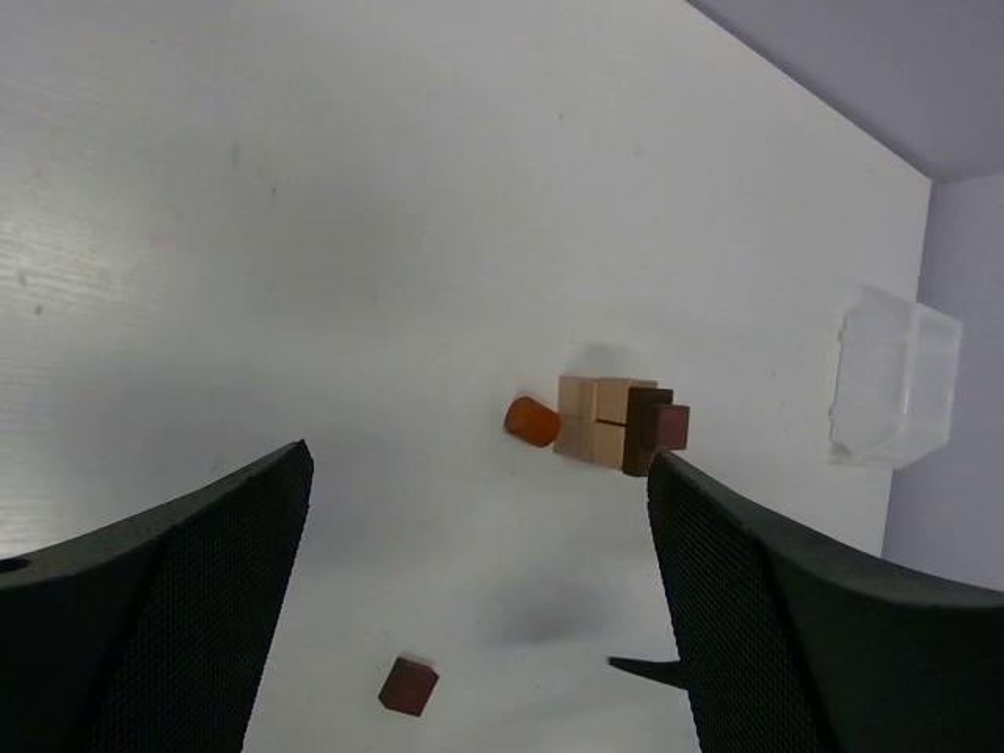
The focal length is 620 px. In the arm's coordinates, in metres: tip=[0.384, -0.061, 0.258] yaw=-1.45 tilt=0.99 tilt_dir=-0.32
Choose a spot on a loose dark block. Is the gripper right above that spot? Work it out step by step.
Loose dark block: pixel (407, 687)
Going straight down, the gripper lands at: (259, 400)
Error right in the picture ≈ 0.094 m
Error up in the picture ≈ -0.196 m
Picture right, in the arm's axes = (cos(yaw), sin(yaw)) = (cos(-1.45), sin(-1.45)) = (0.121, -0.993)
Picture up, in the arm's axes = (-sin(yaw), cos(yaw)) = (0.993, 0.121)
Move = error right × picture right + error up × picture up = 0.094 × (0.121, -0.993) + (-0.196) × (0.993, 0.121) = (-0.183, -0.117) m
Goal = tip + move = (0.384, -0.061) + (-0.183, -0.117) = (0.201, -0.178) m
Distance to move = √((-0.183)² + (-0.117)²) = 0.217 m
Lined up (within 0.02 m)? 0.217 ≥ 0.02, so no
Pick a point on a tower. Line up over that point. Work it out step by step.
Tower: pixel (604, 421)
Going straight down, the gripper lands at: (259, 400)
Error right in the picture ≈ 0.225 m
Error up in the picture ≈ -0.017 m
Picture right, in the arm's axes = (cos(yaw), sin(yaw)) = (cos(-1.45), sin(-1.45)) = (0.121, -0.993)
Picture up, in the arm's axes = (-sin(yaw), cos(yaw)) = (0.993, 0.121)
Move = error right × picture right + error up × picture up = 0.225 × (0.121, -0.993) + (-0.017) × (0.993, 0.121) = (0.010, -0.225) m
Goal = tip + move = (0.384, -0.061) + (0.010, -0.225) = (0.394, -0.286) m
Distance to move = √(0.010² + (-0.225)²) = 0.225 m
Lined up before the move (within 0.02 m)? 0.225 ≥ 0.02, so no
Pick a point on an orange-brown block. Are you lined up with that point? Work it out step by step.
Orange-brown block: pixel (531, 421)
Going straight down, the gripper lands at: (259, 400)
Error right in the picture ≈ 0.178 m
Error up in the picture ≈ -0.018 m
Picture right, in the arm's axes = (cos(yaw), sin(yaw)) = (cos(-1.45), sin(-1.45)) = (0.121, -0.993)
Picture up, in the arm's axes = (-sin(yaw), cos(yaw)) = (0.993, 0.121)
Move = error right × picture right + error up × picture up = 0.178 × (0.121, -0.993) + (-0.018) × (0.993, 0.121) = (0.004, -0.179) m
Goal = tip + move = (0.384, -0.061) + (0.004, -0.179) = (0.388, -0.240) m
Distance to move = √(0.004² + (-0.179)²) = 0.179 m
Lined up (within 0.02 m)? 0.179 ≥ 0.02, so no
